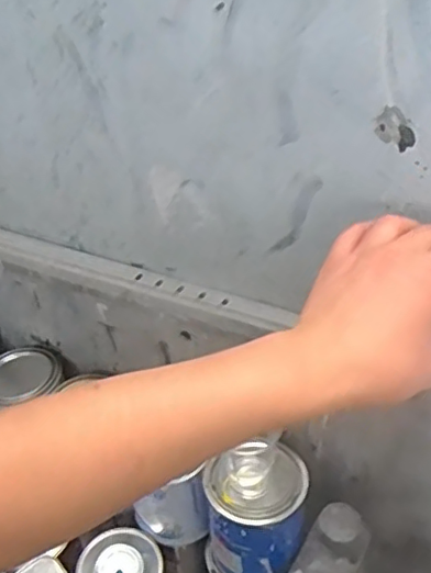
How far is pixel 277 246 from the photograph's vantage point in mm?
565

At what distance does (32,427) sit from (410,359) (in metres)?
0.200

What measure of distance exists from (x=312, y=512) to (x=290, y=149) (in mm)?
416

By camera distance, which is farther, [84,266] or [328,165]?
[84,266]

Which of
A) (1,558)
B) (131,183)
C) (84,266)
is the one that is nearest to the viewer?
(1,558)

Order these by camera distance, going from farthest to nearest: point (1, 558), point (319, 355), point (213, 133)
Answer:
1. point (213, 133)
2. point (319, 355)
3. point (1, 558)

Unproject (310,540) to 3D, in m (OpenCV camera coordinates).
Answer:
(0.107, 0.286, 0.732)

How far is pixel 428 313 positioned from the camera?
1.172 ft

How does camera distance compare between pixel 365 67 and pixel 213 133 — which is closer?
pixel 365 67

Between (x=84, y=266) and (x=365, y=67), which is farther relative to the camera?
(x=84, y=266)

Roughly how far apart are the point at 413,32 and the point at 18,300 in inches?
24.13

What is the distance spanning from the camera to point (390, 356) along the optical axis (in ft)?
1.142

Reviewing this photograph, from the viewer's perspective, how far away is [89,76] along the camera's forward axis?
561 millimetres

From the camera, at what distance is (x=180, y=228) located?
61.7cm

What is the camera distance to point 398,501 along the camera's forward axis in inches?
27.66

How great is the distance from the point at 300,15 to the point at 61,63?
237mm

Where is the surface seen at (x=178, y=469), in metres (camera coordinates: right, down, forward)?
(-0.019, 0.095, 0.335)

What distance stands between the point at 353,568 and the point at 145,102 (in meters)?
0.531

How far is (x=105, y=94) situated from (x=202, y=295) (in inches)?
8.30

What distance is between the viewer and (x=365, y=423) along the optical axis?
67.3 centimetres

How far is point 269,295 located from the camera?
0.602 m

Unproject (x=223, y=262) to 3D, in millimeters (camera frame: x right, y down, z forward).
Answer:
(7, -23, 611)

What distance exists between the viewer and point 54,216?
703 mm
